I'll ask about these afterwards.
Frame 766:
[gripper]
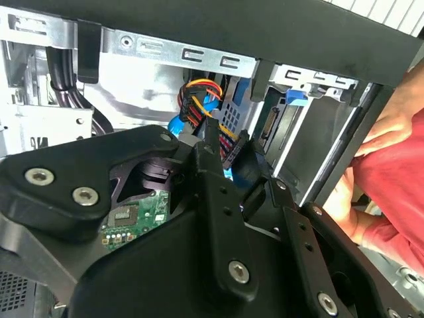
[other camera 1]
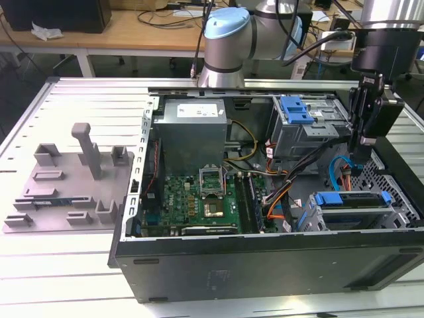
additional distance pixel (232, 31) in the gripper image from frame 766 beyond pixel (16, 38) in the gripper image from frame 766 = 2.9 cm
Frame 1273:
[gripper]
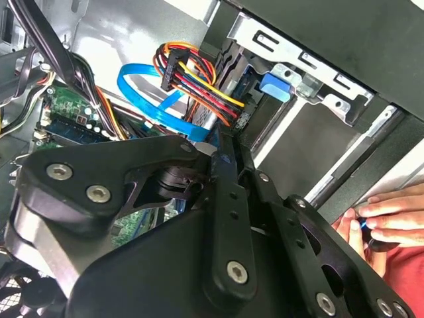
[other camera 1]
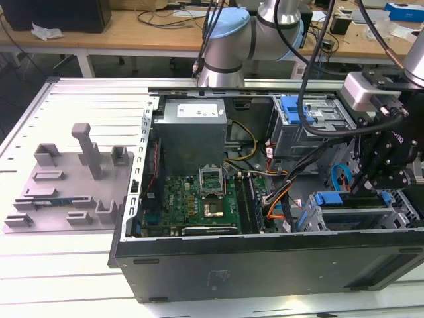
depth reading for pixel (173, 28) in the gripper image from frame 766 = 12.1 cm
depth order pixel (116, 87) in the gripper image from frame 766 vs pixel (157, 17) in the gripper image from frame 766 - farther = pixel (116, 87) in the gripper image from frame 766
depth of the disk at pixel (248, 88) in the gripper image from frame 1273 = 15.0 cm
